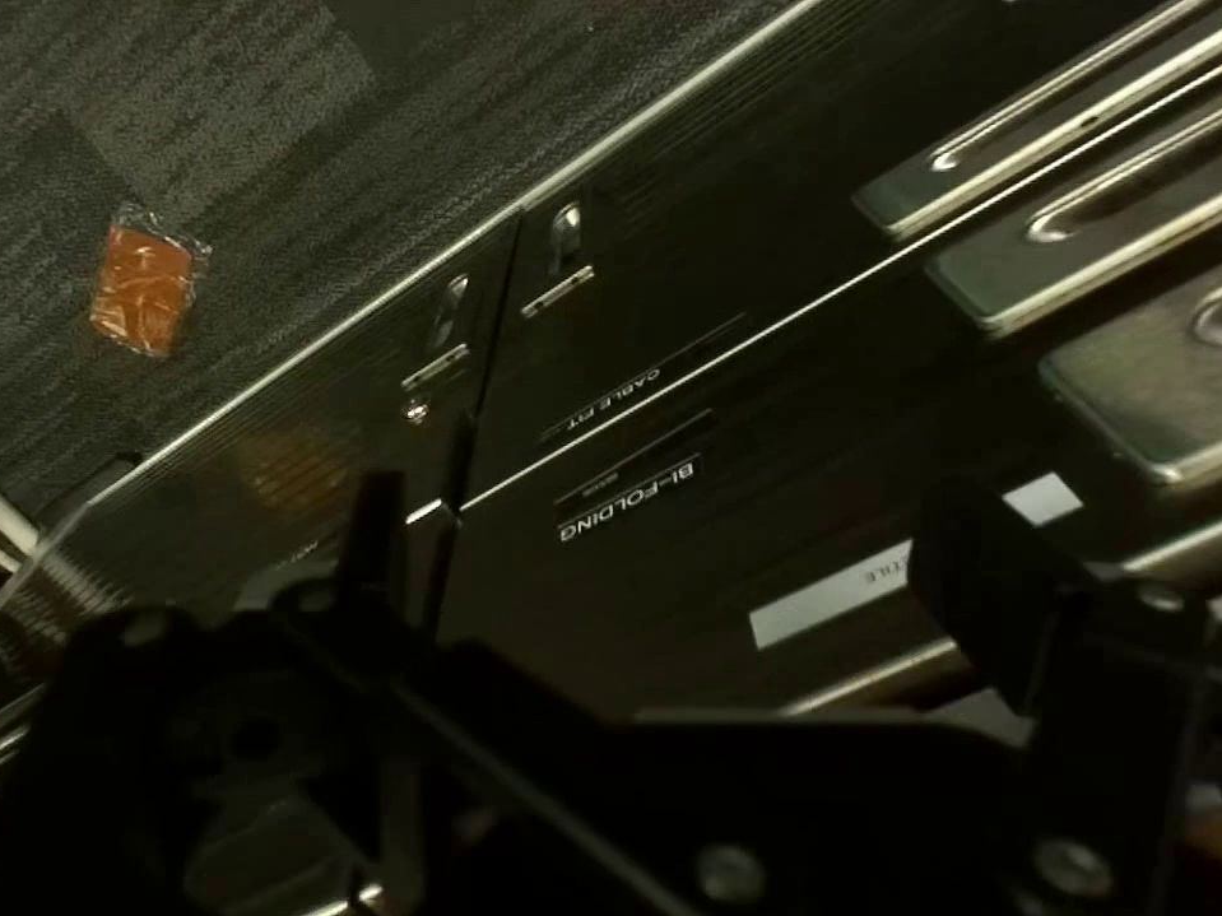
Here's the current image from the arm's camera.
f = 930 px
- The orange packet at [145, 287] — how wide is it in reality? No need to be exact.
- About 5 inches.
